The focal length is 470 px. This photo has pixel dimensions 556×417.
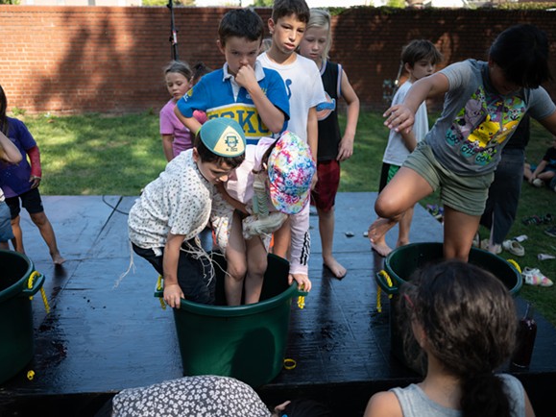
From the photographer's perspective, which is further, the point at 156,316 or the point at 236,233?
the point at 156,316

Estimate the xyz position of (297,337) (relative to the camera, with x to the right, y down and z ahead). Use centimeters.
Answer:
(10, 71, 260)

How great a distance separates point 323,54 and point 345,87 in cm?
27

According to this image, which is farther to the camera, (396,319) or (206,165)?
(396,319)

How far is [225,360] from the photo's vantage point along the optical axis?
2.11 metres

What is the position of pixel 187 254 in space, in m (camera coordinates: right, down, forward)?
(-0.44, 0.22, 2.28)

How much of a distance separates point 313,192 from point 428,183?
2.87 feet

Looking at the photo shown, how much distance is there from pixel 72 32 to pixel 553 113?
8872 millimetres

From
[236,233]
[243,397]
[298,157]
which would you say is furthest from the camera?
[236,233]

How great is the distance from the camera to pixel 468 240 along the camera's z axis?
8.68ft

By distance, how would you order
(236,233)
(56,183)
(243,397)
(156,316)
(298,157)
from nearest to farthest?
1. (243,397)
2. (298,157)
3. (236,233)
4. (156,316)
5. (56,183)

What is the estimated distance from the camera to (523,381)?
2.36m

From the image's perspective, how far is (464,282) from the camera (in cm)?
118

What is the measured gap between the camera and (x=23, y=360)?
2229mm

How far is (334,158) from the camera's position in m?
3.15

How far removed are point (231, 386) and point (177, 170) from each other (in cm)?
97

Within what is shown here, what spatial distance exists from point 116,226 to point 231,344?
2.26 m

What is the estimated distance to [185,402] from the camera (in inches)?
51.3

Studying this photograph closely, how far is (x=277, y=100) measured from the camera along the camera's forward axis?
2376 mm

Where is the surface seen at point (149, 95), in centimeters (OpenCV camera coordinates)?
(-259, -227, 944)

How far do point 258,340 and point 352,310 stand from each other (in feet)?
3.12

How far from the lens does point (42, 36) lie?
8.86m
